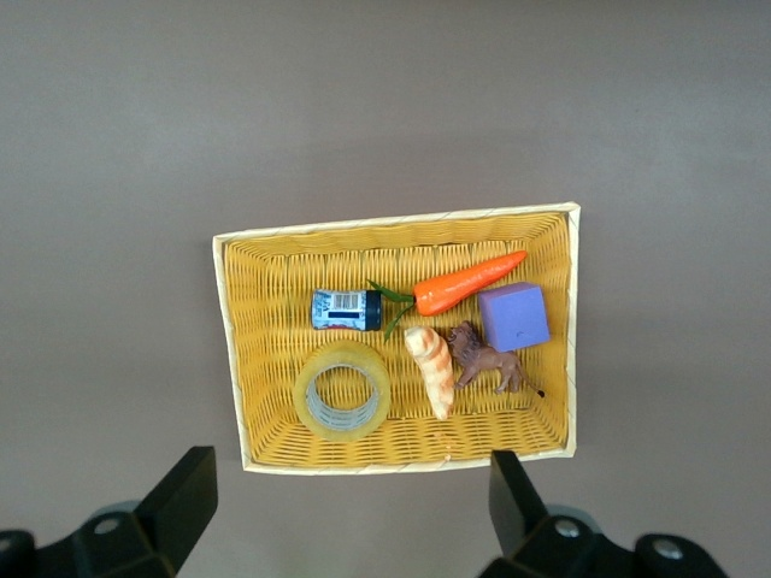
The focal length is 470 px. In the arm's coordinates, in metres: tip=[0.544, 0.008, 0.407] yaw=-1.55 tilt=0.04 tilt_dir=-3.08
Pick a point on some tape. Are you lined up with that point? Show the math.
Tape: at (335, 424)
Going straight down, the gripper lands at: (375, 294)
Gap right in the image ≈ -0.049 m
Gap up in the image ≈ -0.157 m
Image right, in the arm's axes = (cos(yaw), sin(yaw)) = (cos(-1.55), sin(-1.55)) = (0.021, -1.000)
Image up, in the arm's axes = (-sin(yaw), cos(yaw)) = (1.000, 0.021)
Move = gap right × image right + gap up × image up = -0.049 × (0.021, -1.000) + (-0.157) × (1.000, 0.021) = (-0.158, 0.046) m
New position = tip + move = (0.544, 0.008) + (-0.158, 0.046) = (0.386, 0.054) m
Distance to move = √((-0.158)² + 0.046²) = 0.165 m
Lined up (within 0.02 m)? 0.165 ≥ 0.02, so no
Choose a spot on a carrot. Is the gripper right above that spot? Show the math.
Carrot: at (435, 295)
Going straight down, the gripper lands at: (375, 294)
Gap right in the image ≈ 0.068 m
Gap up in the image ≈ -0.002 m
Image right, in the arm's axes = (cos(yaw), sin(yaw)) = (cos(-1.55), sin(-1.55)) = (0.021, -1.000)
Image up, in the arm's axes = (-sin(yaw), cos(yaw)) = (1.000, 0.021)
Move = gap right × image right + gap up × image up = 0.068 × (0.021, -1.000) + (-0.002) × (1.000, 0.021) = (-0.001, -0.068) m
New position = tip + move = (0.544, 0.008) + (-0.001, -0.068) = (0.543, -0.060) m
Distance to move = √((-0.001)² + (-0.068)²) = 0.068 m
Lined up (within 0.02 m)? 0.068 ≥ 0.02, so no
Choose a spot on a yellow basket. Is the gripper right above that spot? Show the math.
Yellow basket: at (271, 270)
Going straight down, the gripper lands at: (375, 294)
Gap right in the image ≈ -0.121 m
Gap up in the image ≈ 0.026 m
Image right, in the arm's axes = (cos(yaw), sin(yaw)) = (cos(-1.55), sin(-1.55)) = (0.021, -1.000)
Image up, in the arm's axes = (-sin(yaw), cos(yaw)) = (1.000, 0.021)
Move = gap right × image right + gap up × image up = -0.121 × (0.021, -1.000) + 0.026 × (1.000, 0.021) = (0.023, 0.122) m
New position = tip + move = (0.544, 0.008) + (0.023, 0.122) = (0.567, 0.130) m
Distance to move = √(0.023² + 0.122²) = 0.124 m
Lined up (within 0.02 m)? 0.124 ≥ 0.02, so no
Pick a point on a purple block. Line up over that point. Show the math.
Purple block: at (512, 310)
Going straight down, the gripper lands at: (375, 294)
Gap right in the image ≈ 0.148 m
Gap up in the image ≈ -0.015 m
Image right, in the arm's axes = (cos(yaw), sin(yaw)) = (cos(-1.55), sin(-1.55)) = (0.021, -1.000)
Image up, in the arm's axes = (-sin(yaw), cos(yaw)) = (1.000, 0.021)
Move = gap right × image right + gap up × image up = 0.148 × (0.021, -1.000) + (-0.015) × (1.000, 0.021) = (-0.012, -0.148) m
New position = tip + move = (0.544, 0.008) + (-0.012, -0.148) = (0.532, -0.140) m
Distance to move = √((-0.012)² + (-0.148)²) = 0.148 m
Already lined up (within 0.02 m)? 0.148 ≥ 0.02, so no
